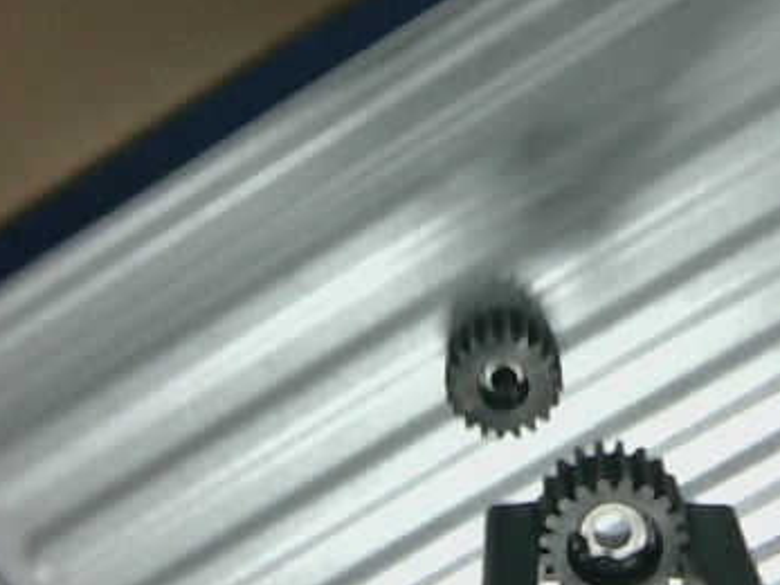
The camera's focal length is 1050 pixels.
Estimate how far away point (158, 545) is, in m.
0.21
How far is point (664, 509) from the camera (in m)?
0.14
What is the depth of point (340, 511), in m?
0.21
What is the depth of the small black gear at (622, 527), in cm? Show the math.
Physical size ≈ 1.9 cm
Edge pixels: (545, 527), (684, 527)
Apparent size = 684 - 545 = 139 px
Distance = focal length × physical size / apparent size = 1050 × 1.9 / 139 = 14.4 cm
